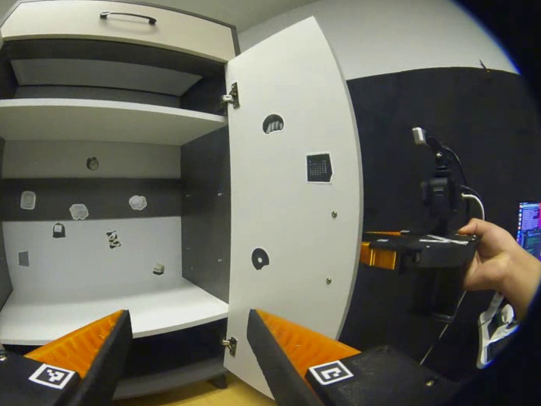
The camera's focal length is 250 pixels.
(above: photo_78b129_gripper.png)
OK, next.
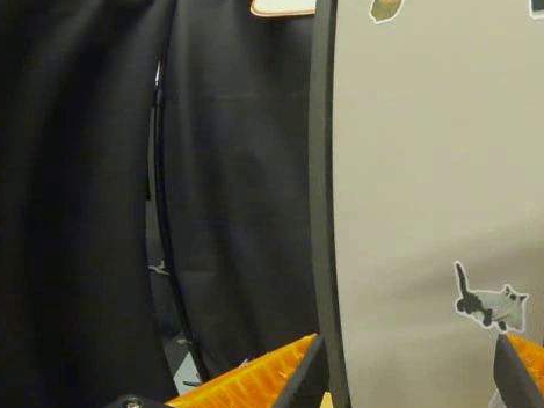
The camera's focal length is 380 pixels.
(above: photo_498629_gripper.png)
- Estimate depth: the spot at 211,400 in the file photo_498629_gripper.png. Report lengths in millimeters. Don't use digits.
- one hundred four millimetres
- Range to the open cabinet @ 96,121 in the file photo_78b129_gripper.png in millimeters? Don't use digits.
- three hundred fifty-eight millimetres
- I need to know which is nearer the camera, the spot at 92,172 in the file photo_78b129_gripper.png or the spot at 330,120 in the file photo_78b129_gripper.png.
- the spot at 330,120 in the file photo_78b129_gripper.png
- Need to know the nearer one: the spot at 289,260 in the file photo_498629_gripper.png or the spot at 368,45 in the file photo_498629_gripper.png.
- the spot at 368,45 in the file photo_498629_gripper.png
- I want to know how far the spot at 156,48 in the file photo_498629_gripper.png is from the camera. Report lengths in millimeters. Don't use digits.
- six hundred seventy-nine millimetres
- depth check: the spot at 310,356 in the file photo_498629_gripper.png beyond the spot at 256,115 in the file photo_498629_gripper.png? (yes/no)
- no
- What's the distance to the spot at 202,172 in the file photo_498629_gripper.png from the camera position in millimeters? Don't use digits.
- seven hundred thirty-two millimetres
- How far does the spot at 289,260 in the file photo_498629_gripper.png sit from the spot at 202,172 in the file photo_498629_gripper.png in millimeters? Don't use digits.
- two hundred fifty-eight millimetres
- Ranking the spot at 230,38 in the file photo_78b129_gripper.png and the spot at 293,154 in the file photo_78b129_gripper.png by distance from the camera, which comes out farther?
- the spot at 230,38 in the file photo_78b129_gripper.png
